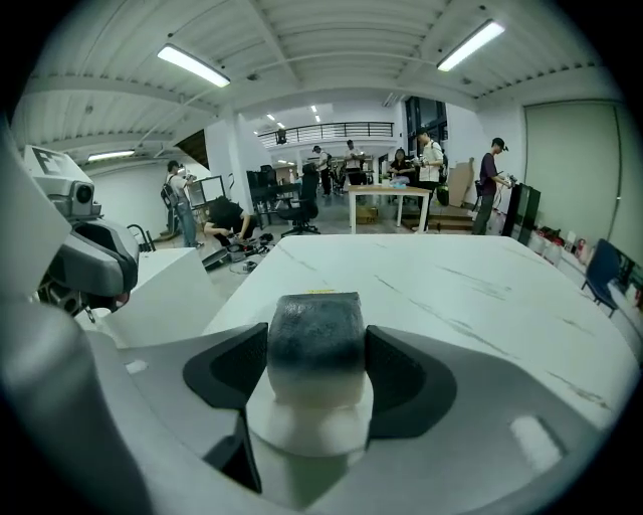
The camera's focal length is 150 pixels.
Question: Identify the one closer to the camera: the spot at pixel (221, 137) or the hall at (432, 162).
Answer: The hall at (432, 162).

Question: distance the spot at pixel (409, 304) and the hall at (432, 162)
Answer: 2.60 m.

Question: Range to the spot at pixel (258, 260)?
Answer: 1.94 m.

